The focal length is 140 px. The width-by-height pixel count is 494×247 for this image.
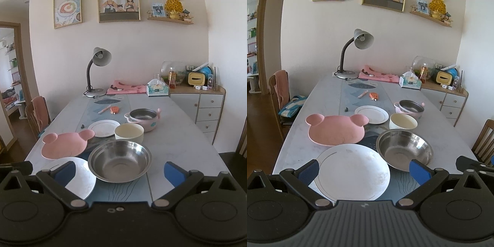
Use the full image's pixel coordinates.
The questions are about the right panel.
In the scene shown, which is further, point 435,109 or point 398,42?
point 398,42

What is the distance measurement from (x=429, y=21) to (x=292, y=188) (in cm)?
159.0

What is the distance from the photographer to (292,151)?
1.343 ft

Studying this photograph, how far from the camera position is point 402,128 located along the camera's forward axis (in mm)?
502

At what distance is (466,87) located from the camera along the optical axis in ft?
3.987

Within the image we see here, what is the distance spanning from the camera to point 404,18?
1.041 metres

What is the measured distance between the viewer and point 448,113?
4.250 ft

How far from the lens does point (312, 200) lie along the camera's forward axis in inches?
2.27

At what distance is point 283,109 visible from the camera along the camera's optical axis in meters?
1.014

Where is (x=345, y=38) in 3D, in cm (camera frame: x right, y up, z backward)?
(-21.7, 76.3, -109.9)

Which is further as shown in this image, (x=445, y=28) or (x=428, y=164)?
(x=445, y=28)

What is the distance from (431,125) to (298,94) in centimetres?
128.0

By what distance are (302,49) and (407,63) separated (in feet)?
3.366

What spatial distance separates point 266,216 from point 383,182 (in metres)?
0.336

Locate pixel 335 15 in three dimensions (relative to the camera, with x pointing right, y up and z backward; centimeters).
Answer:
(-29.4, 95.3, -95.3)

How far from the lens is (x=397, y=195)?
0.340 meters

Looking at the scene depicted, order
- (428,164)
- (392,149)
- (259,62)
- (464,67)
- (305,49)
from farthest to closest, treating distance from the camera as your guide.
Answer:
(259,62)
(464,67)
(305,49)
(392,149)
(428,164)
